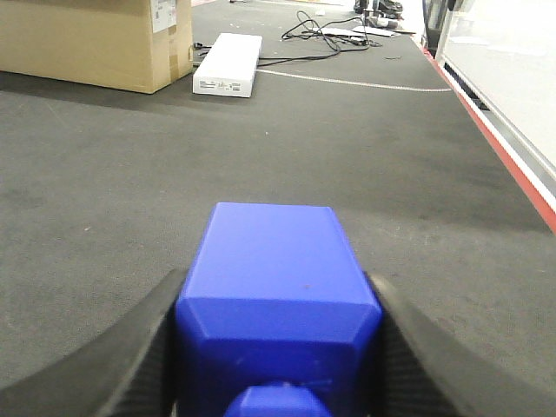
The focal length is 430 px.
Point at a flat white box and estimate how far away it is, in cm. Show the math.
Location: (228, 63)
Edge pixels: (201, 62), (256, 67)
Span in pixels = √((256 - 201)² + (67 - 62)²) = 55 px
True span ≈ 14.2 cm
Depth = focal length × true span / span in pixels = 430 × 14.2 / 55 = 111.0 cm
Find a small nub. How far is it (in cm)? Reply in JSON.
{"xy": [274, 402], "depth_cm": 8.3}
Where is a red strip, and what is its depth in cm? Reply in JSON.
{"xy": [521, 174], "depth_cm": 76.9}
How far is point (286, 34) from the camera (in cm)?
189.8
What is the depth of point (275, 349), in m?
0.089
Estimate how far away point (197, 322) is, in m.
0.092
